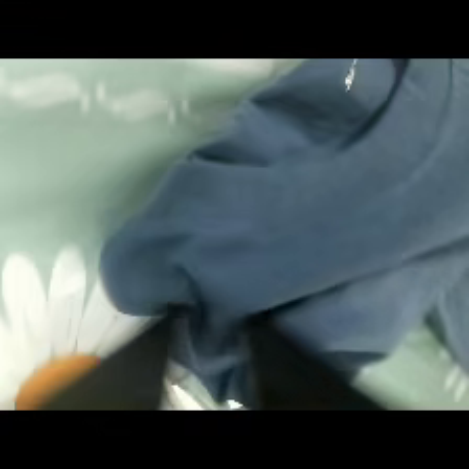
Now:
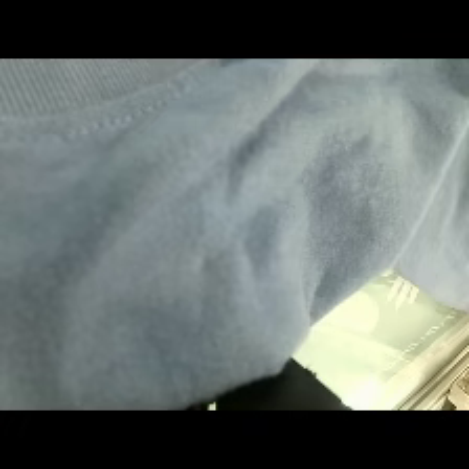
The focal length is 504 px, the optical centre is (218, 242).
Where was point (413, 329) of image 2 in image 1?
out of view
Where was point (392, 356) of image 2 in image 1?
out of view
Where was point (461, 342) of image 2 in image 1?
out of view
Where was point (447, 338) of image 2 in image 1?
out of view
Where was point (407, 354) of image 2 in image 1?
out of view
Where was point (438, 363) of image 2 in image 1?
out of view
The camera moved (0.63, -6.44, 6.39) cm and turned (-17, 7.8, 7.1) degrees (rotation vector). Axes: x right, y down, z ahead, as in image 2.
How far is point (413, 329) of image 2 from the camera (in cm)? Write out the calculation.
Match in image 1: out of view, so can't triangulate
Depth: about 38.0 cm
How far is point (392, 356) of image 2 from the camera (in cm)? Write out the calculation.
Match in image 1: out of view, so can't triangulate
Depth: about 37.0 cm
